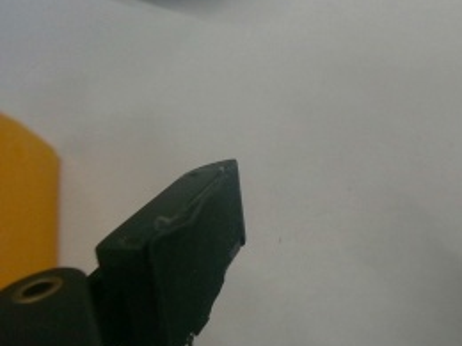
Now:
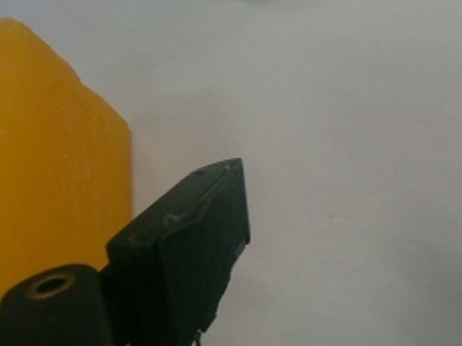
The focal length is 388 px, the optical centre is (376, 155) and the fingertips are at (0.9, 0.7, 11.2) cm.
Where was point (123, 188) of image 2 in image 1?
[48, 217]
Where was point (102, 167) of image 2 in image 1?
[18, 196]
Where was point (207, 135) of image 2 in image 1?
[147, 157]
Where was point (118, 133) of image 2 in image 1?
[41, 161]
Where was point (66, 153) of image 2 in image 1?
out of view
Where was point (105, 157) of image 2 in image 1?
[23, 184]
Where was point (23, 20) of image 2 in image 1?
out of view
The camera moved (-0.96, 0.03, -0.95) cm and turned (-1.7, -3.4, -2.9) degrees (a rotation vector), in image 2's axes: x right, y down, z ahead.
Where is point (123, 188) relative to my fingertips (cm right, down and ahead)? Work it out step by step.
Match in image 1: (48, 217)
Lens distortion: small
With the camera's turn undone = (48, 217) rotated by (1.7, 3.4, 2.9) degrees = (84, 187)
Parallax in x = 84 - 123 = -39 px
Pixels from centre = 84 - 376 = -292 px
Depth = (focal length * move right - pixels from centre * move ahead) / parallax = (388 * (-0.96) - (-292) * (-0.95)) / (-39) = (-372.48 - 277.4) / (-39) = -649.88 / (-39) = 16.7 cm
Right of the camera = (x - centre x) * depth / focal length = (123 - 376) * 16.7 / 388 = -10.9 cm
Down from the camera = (y - centre y) * depth / focal length = (188 - 155) * 16.7 / 388 = 1.4 cm
Offset = (right, down, depth) - fingertips = (-10.9, 1.4, 16.7) - (0.9, 0.7, 11.2) = (-11.8, 0.7, 5.5) cm
Is that point where the fingertips would close? no
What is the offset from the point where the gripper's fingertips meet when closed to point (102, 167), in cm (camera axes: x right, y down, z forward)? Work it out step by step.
Match in image 1: (18, 196)
Lens distortion: small
With the camera's turn undone = (18, 196) rotated by (1.7, 3.4, 2.9) degrees = (58, 166)
Parallax in x = 58 - 102 = -44 px
Pixels from centre = 58 - 376 = -318 px
Depth = (focal length * move right - pixels from centre * move ahead) / parallax = (388 * (-0.96) - (-318) * (-0.95)) / (-44) = (-372.48 - 302.1) / (-44) = -674.58 / (-44) = 15.3 cm
Right of the camera = (x - centre x) * depth / focal length = (102 - 376) * 15.3 / 388 = -10.8 cm
Down from the camera = (y - centre y) * depth / focal length = (167 - 155) * 15.3 / 388 = 0.5 cm
Offset = (right, down, depth) - fingertips = (-10.8, 0.5, 15.3) - (0.9, 0.7, 11.2) = (-11.7, -0.2, 4.1) cm
Is that point where the fingertips would close? no
